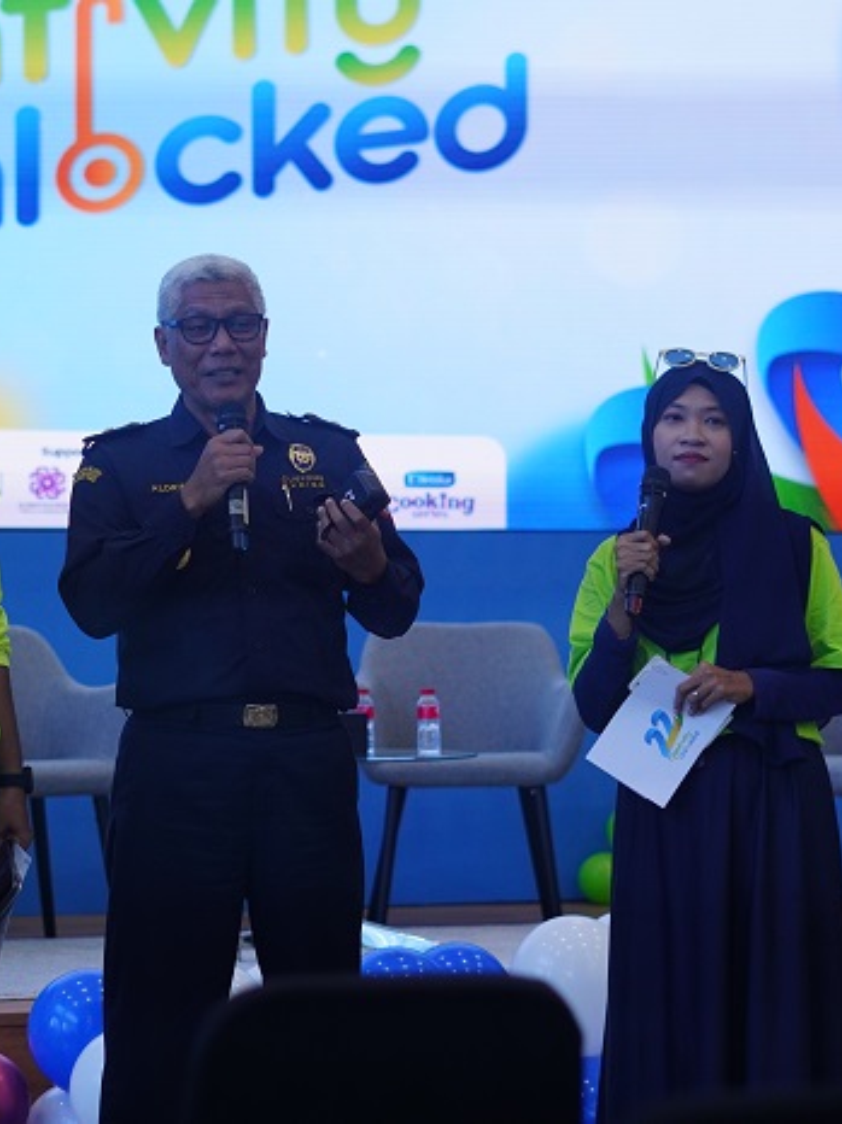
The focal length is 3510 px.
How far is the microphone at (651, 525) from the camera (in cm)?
568.0
